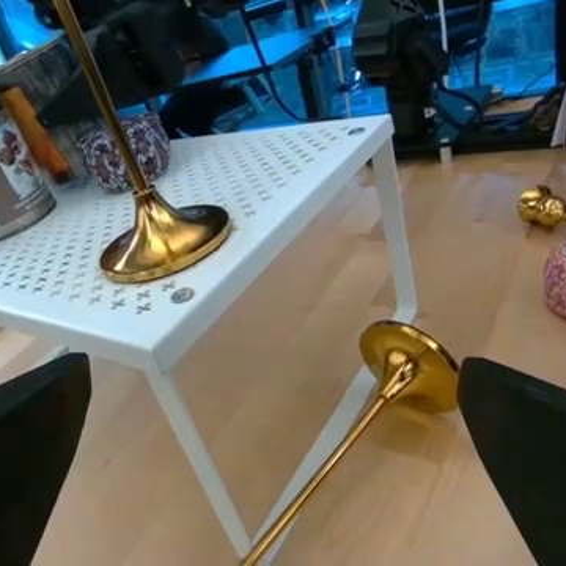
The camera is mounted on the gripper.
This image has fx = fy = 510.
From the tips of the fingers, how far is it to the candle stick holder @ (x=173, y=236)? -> approx 0.137m
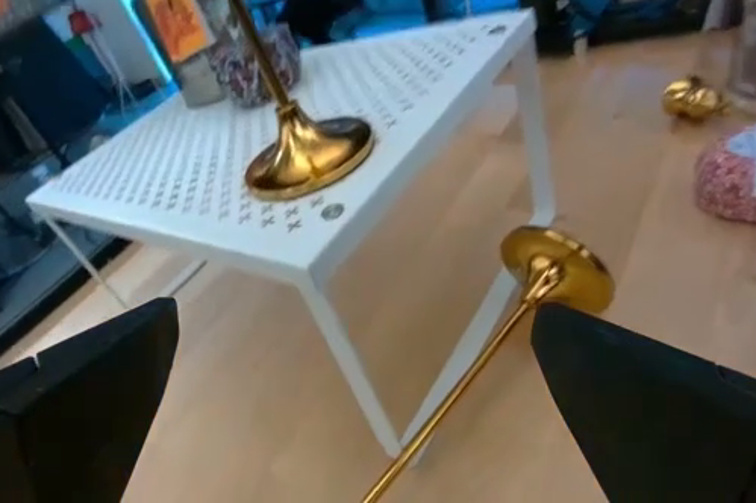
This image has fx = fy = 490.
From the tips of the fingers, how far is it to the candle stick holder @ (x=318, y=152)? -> approx 0.131m
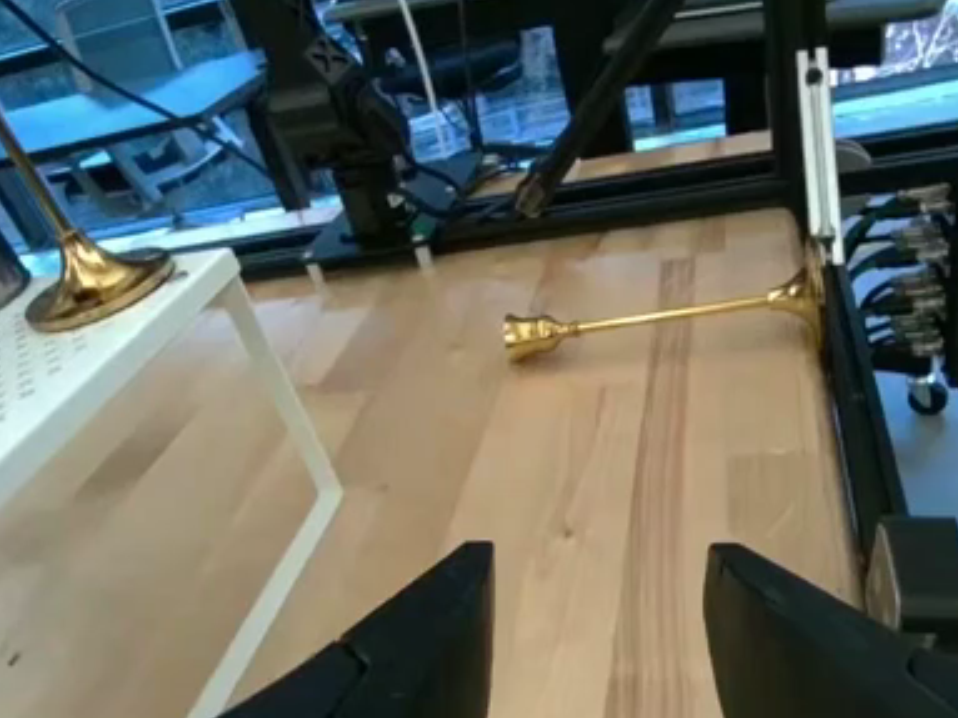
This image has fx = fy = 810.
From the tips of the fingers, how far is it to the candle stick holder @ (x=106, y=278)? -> approx 0.319m
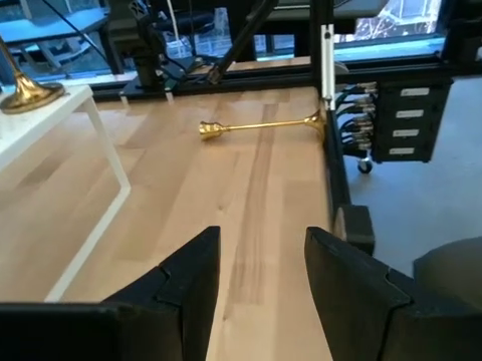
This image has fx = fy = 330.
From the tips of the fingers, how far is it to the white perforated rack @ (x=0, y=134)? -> approx 0.295m
